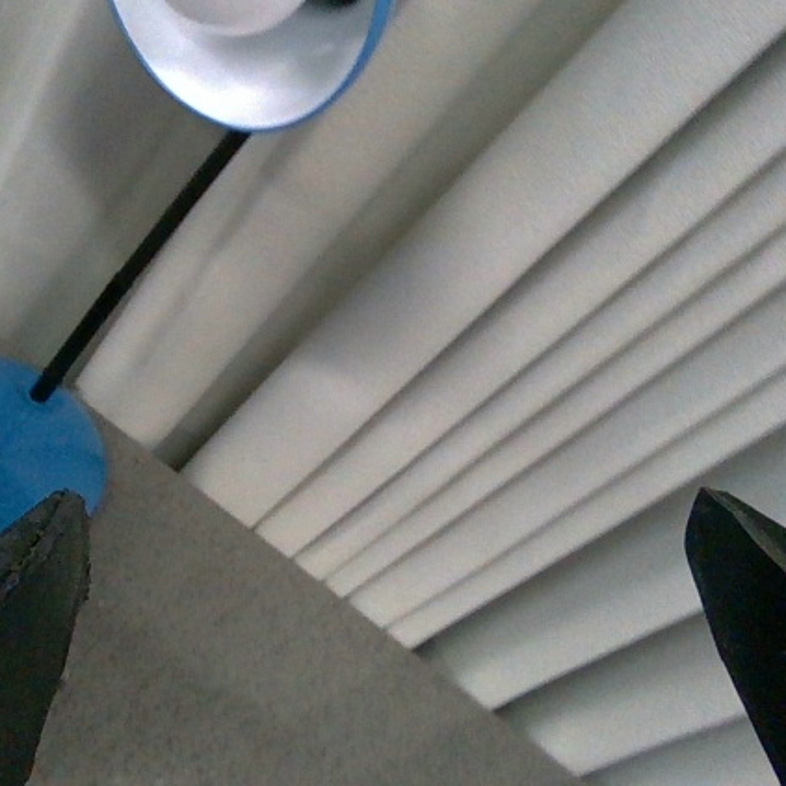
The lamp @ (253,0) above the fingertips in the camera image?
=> Yes.
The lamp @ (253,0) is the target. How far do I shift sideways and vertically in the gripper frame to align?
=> 2.8 cm left, 4.9 cm up.
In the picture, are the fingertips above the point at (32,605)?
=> Yes.
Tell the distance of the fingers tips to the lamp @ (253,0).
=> Roughly 18.8 cm.
